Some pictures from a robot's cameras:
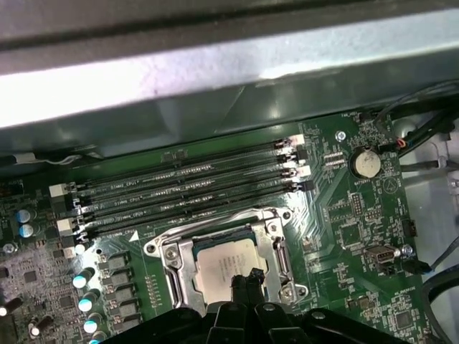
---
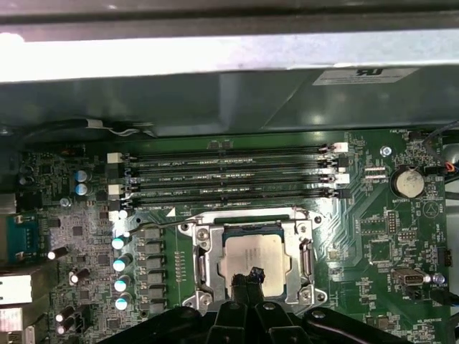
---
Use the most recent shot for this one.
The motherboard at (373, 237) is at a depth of 20.7 cm.
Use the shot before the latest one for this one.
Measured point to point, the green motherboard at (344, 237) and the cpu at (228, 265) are 8.9 cm apart.
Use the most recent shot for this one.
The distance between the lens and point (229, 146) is 20.2 cm.
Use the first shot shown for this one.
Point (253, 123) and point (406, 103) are 14.2 cm apart.
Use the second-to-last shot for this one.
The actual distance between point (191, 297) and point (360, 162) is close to 15.1 cm.
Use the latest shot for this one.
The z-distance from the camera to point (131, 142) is 20.0 cm.
